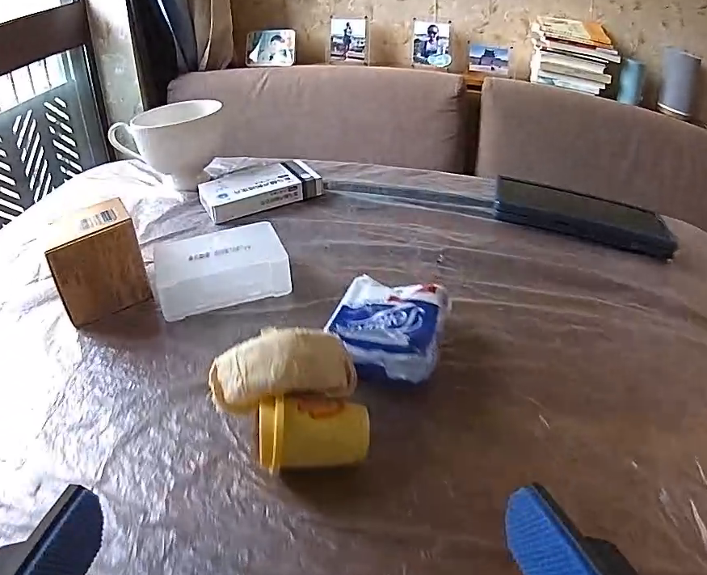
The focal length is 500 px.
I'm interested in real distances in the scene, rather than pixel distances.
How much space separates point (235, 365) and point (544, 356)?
0.552 feet

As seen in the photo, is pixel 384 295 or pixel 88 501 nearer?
pixel 88 501

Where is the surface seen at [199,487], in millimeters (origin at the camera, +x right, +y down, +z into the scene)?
(-66, 85, 193)

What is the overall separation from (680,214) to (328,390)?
1526 mm

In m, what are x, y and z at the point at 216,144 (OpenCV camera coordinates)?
(-0.122, -0.134, 0.434)

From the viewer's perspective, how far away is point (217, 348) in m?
0.27

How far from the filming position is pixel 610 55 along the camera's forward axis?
128.3cm

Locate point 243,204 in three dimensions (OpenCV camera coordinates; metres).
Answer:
(-0.086, -0.068, 0.387)

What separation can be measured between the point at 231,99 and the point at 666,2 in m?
1.50

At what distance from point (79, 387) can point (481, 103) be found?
1392 mm

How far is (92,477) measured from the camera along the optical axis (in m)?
0.19

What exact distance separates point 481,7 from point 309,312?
5.136 feet

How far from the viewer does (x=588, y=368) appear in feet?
0.83

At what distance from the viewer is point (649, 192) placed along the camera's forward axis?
4.247 ft

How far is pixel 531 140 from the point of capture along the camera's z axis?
4.368 ft

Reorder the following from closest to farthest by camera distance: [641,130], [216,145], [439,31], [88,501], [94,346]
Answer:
1. [88,501]
2. [94,346]
3. [216,145]
4. [641,130]
5. [439,31]

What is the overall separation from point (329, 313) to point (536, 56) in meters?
1.45

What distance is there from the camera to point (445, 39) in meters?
1.48

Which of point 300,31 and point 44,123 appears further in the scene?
point 300,31

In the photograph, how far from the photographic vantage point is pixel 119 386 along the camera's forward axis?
9.48 inches

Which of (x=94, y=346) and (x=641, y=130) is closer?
(x=94, y=346)

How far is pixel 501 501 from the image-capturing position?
0.19 meters

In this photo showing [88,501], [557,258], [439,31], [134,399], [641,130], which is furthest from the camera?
[439,31]
